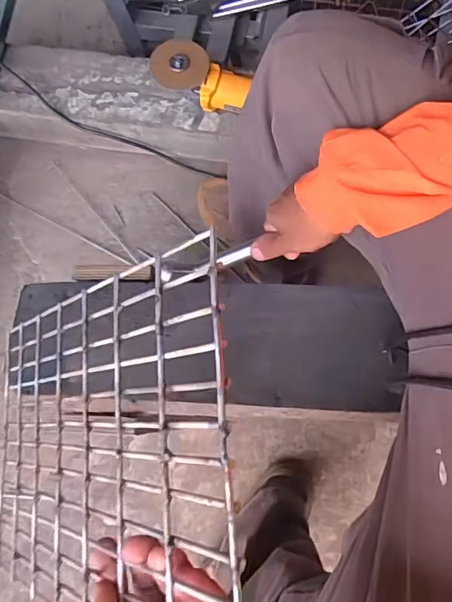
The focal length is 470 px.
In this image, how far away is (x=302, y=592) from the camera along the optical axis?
1.381 ft

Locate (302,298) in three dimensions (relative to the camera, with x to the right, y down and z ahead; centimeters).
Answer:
(9.0, -0.8, 53.2)

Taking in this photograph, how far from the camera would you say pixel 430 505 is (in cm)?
33.4

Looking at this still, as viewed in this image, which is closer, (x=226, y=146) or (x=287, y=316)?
(x=287, y=316)

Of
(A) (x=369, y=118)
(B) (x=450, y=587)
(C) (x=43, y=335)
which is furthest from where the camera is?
(C) (x=43, y=335)

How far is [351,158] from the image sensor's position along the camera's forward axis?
13.69 inches

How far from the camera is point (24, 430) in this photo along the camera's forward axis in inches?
19.09

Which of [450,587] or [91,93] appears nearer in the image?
[450,587]

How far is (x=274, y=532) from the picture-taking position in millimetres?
591

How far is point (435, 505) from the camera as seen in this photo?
333 millimetres

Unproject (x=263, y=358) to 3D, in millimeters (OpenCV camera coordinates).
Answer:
(45, 56, 524)

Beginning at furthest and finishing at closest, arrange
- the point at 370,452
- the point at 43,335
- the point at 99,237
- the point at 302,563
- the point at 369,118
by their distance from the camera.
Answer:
the point at 99,237, the point at 370,452, the point at 302,563, the point at 43,335, the point at 369,118

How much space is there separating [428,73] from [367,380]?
0.316 meters

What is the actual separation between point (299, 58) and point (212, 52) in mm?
845

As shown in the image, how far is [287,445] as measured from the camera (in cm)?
79.5

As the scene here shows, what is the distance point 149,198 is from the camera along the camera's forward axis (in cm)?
89.3

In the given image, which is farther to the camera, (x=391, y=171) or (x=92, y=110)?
(x=92, y=110)

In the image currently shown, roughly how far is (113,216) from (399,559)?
0.734 meters

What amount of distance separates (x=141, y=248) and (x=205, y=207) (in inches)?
5.74

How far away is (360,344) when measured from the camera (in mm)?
510

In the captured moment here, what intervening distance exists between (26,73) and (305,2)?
51.8 cm

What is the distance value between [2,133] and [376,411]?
0.850 metres

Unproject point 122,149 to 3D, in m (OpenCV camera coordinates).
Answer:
(-0.195, -0.304, 0.908)
